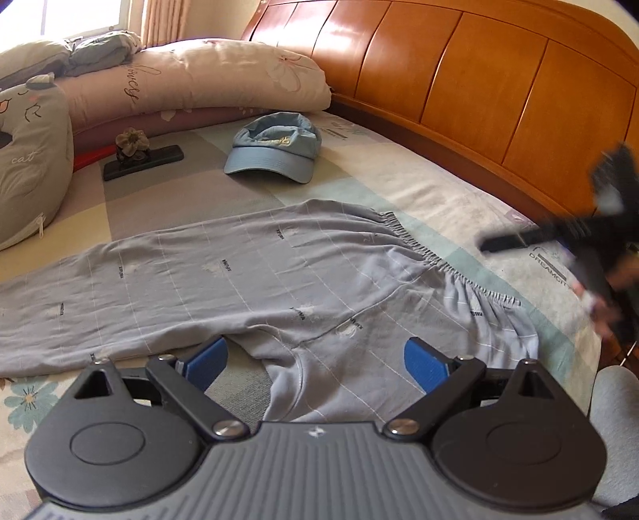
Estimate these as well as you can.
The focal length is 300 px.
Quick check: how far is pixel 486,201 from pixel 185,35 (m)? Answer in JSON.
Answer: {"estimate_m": 2.240}
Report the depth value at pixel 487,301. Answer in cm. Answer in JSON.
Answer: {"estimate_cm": 30.8}
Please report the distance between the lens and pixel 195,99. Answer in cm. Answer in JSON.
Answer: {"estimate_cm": 56.2}
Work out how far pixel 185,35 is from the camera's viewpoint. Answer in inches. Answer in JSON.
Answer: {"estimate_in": 59.2}
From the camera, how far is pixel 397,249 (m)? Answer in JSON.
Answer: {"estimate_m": 0.363}
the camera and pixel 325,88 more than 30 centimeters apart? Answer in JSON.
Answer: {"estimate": true}
